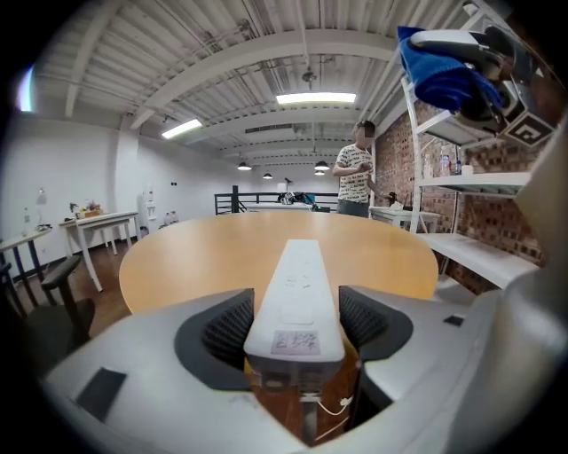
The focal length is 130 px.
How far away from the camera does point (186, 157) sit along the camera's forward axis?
10.322 feet

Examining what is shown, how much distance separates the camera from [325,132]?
3197 mm

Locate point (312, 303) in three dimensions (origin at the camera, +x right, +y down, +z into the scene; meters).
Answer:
(0.013, 0.049, 0.074)

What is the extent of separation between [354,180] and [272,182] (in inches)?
156.70

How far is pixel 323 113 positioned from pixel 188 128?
281.8 centimetres

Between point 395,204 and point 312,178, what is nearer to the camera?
point 395,204

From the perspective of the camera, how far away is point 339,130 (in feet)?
10.094

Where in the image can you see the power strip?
(297, 284)

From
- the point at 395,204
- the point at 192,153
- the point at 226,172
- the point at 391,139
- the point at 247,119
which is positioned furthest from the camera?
the point at 226,172

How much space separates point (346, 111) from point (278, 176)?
304.9 cm

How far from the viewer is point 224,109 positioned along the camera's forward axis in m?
2.249

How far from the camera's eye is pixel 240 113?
2.506 metres

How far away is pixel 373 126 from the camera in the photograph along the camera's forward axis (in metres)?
0.963

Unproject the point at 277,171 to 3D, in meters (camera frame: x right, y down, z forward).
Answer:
(-0.504, -1.910, 4.704)

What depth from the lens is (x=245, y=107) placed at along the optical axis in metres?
2.295

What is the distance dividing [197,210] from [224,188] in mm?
1329

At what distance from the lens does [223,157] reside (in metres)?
4.301

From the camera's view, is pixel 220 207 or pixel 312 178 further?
pixel 312 178
